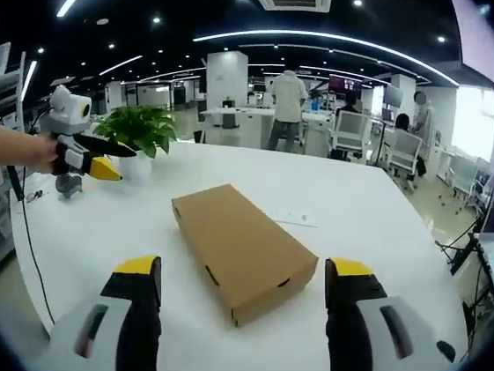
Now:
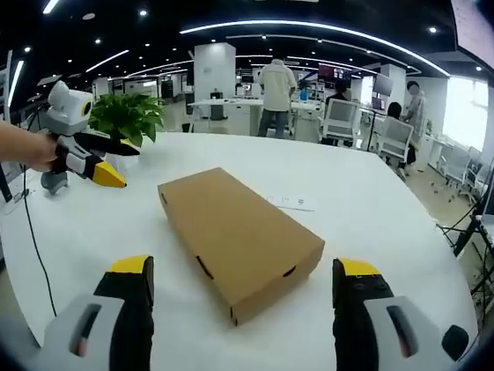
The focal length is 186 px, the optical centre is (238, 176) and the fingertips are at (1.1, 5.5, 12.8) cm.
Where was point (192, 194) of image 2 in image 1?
[203, 210]
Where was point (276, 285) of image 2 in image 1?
[272, 293]
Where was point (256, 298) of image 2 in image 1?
[255, 302]
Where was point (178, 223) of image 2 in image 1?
[190, 235]
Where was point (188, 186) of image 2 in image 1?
[200, 200]
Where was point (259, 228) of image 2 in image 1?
[260, 243]
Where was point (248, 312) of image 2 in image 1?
[249, 315]
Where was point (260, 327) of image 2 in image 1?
[259, 329]
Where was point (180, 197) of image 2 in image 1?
[193, 211]
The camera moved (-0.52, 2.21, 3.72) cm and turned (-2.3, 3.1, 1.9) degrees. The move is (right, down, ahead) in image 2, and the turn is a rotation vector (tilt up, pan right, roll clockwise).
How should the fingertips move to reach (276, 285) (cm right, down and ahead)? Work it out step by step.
In image 1: (272, 293)
Lens distortion: too large to triangulate
Depth: about 18.3 cm
Right of the camera: about 4.3 cm
Down from the camera: about 12.4 cm
From the fingertips = (right, down, depth) - fingertips = (4.3, 12.4, 18.3) - (1.1, 5.5, 12.8) = (3.2, 6.9, 5.5) cm
Would closing now pinch that exact spot? no
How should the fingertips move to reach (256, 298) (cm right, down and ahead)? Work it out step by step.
In image 1: (255, 302)
Lens distortion: too large to triangulate
Depth: about 17.1 cm
Right of the camera: about 2.0 cm
Down from the camera: about 13.3 cm
From the fingertips = (right, down, depth) - fingertips = (2.0, 13.3, 17.1) - (1.1, 5.5, 12.8) = (0.9, 7.8, 4.3) cm
Would closing now pinch that exact spot? no
